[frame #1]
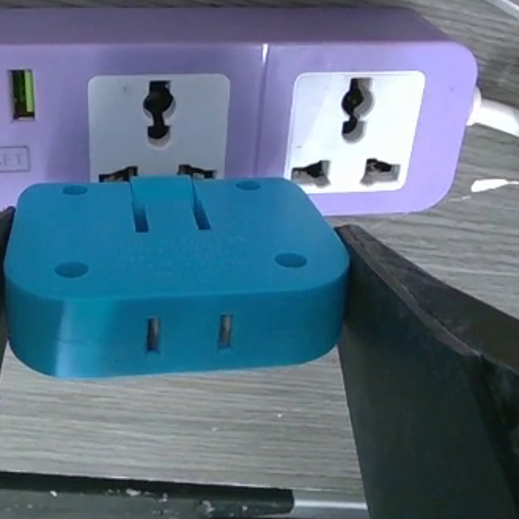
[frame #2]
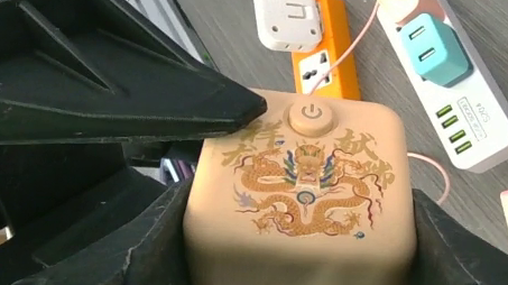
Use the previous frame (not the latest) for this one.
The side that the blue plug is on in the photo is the left.
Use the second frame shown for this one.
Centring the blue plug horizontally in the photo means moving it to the left.
